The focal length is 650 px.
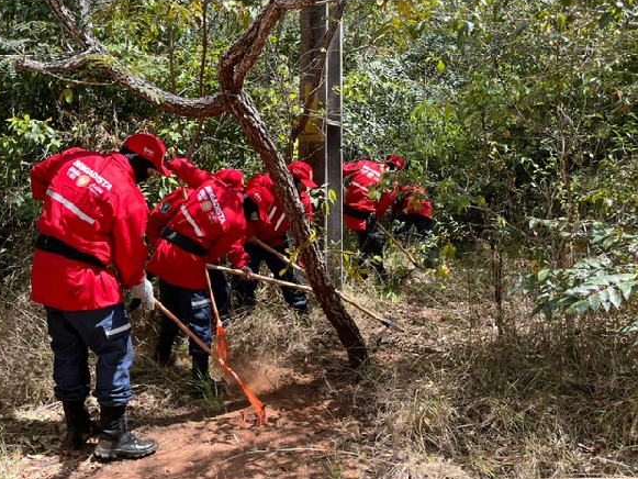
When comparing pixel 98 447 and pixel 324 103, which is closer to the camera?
pixel 98 447

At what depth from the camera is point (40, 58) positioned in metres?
5.31

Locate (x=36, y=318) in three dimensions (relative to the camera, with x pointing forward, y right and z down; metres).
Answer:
(5.24, -2.26, 0.63)

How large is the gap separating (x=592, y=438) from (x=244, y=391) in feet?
7.56

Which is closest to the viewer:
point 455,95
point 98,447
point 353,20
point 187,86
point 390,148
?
point 98,447

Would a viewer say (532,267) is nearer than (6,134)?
Yes

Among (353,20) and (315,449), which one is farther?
(353,20)

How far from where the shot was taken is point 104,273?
380 centimetres

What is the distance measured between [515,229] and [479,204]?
1.06 ft

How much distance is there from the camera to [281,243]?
6.23 m

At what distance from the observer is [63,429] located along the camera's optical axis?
430cm

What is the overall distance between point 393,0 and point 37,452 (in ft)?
11.2

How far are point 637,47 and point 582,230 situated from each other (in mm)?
1289

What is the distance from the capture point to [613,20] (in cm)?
409

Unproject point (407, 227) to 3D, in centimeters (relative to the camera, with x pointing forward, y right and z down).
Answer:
(870, 118, -15)

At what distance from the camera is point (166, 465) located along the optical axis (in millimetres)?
3845

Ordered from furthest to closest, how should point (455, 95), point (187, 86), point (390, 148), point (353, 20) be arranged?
point (353, 20) > point (390, 148) > point (187, 86) > point (455, 95)

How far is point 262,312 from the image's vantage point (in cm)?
572

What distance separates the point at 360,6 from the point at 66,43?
91.3 inches

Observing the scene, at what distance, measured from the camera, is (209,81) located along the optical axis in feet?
20.2

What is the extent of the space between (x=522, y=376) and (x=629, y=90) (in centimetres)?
203

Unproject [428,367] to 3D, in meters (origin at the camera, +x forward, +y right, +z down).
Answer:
(4.62, 0.78, 0.90)

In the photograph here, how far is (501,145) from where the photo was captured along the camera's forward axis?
16.2 ft
